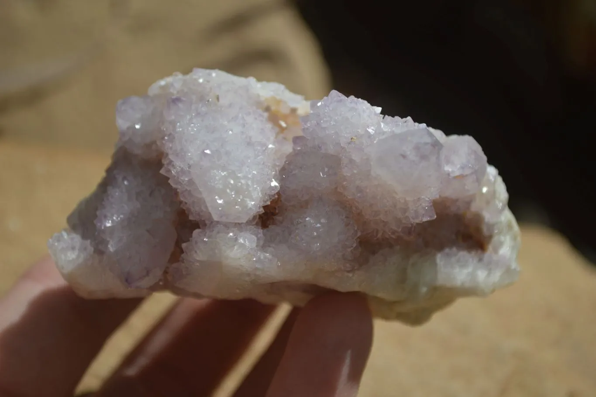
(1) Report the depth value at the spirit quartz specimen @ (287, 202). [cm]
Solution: ~16.1 centimetres
